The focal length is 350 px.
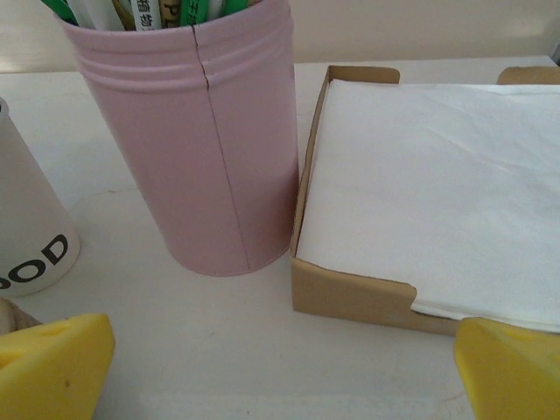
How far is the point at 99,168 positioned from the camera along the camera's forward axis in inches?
12.44

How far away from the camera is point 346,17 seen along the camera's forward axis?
40.4 centimetres

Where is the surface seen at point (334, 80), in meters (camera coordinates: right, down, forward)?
(0.049, -0.113, 0.301)

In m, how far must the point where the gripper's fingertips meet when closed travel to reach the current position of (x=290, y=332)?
0.11

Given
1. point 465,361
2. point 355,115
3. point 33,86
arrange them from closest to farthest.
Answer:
1. point 465,361
2. point 355,115
3. point 33,86

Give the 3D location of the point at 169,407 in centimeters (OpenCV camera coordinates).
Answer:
(-5.7, 10.3, 17.8)

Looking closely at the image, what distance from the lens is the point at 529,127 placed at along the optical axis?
0.25 metres

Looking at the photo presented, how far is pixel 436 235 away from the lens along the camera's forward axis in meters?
0.19

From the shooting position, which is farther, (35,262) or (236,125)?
(35,262)

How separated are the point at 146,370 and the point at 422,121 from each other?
0.813 ft

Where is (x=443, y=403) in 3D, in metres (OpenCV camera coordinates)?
(0.083, 0.097, 0.171)

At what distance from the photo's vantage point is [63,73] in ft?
1.50

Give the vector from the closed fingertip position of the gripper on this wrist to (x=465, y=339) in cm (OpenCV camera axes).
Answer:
(4.8, 0.1, -0.4)

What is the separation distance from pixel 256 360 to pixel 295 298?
0.132ft

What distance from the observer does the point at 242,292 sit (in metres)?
0.22

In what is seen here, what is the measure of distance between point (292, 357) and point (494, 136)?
20.6 centimetres

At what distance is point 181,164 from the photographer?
15.9 cm

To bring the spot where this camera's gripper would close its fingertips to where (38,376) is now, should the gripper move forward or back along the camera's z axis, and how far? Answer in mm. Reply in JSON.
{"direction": "back", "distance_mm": 26}

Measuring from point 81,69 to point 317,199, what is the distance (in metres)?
0.14

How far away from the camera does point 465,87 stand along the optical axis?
0.28 meters

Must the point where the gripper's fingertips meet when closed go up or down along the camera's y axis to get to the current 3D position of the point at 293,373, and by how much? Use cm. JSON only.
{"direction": "down", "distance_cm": 5.5}

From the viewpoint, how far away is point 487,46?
41.9 cm

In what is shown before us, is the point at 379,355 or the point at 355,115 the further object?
the point at 355,115

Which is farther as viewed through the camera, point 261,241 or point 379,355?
point 261,241

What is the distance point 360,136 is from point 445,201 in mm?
75

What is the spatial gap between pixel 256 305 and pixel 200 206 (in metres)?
0.07

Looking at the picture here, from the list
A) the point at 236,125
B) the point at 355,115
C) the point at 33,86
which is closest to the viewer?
the point at 236,125
